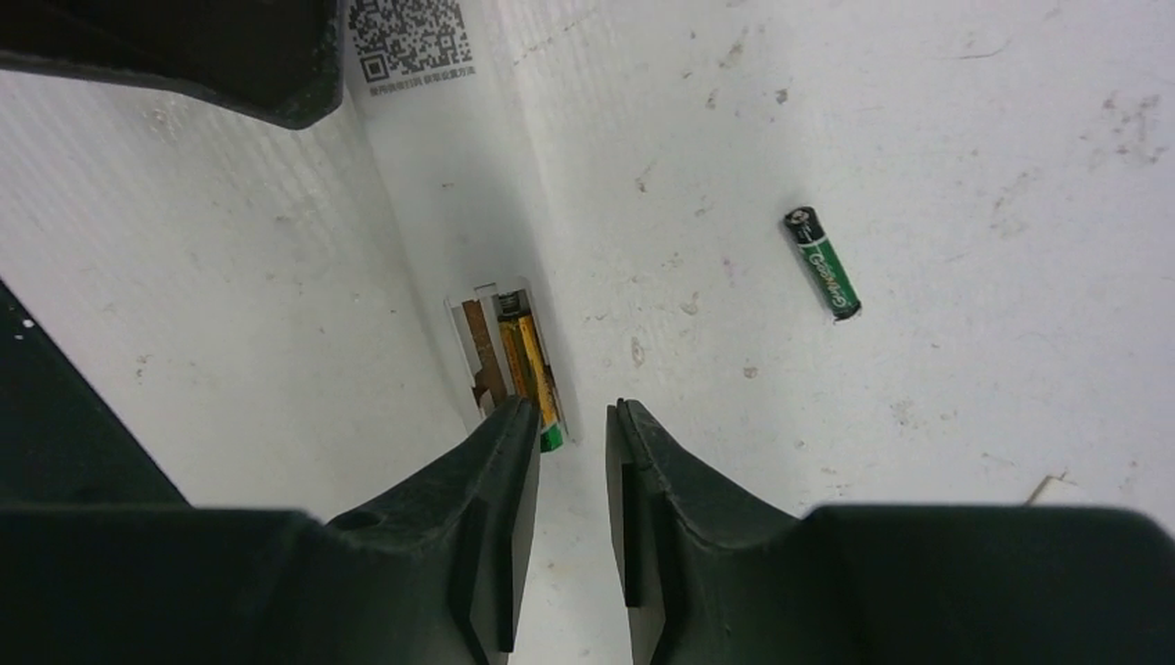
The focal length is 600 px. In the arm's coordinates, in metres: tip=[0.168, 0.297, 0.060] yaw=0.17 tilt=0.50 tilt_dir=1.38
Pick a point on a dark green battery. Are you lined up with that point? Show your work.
Dark green battery: pixel (823, 263)
Going straight down, the gripper lands at: (553, 355)
Error right in the image ≈ 0.092 m
Error up in the image ≈ 0.019 m
Image right, in the arm's axes = (cos(yaw), sin(yaw)) = (cos(0.17), sin(0.17)) = (0.986, 0.169)
Image up, in the arm's axes = (-sin(yaw), cos(yaw)) = (-0.169, 0.986)
Move = error right × image right + error up × image up = 0.092 × (0.986, 0.169) + 0.019 × (-0.169, 0.986) = (0.088, 0.034) m
New position = tip + move = (0.168, 0.297) + (0.088, 0.034) = (0.256, 0.331) m
Length of the move = √(0.088² + 0.034²) = 0.094 m
Lined up (within 0.02 m)? 0.094 ≥ 0.02, so no
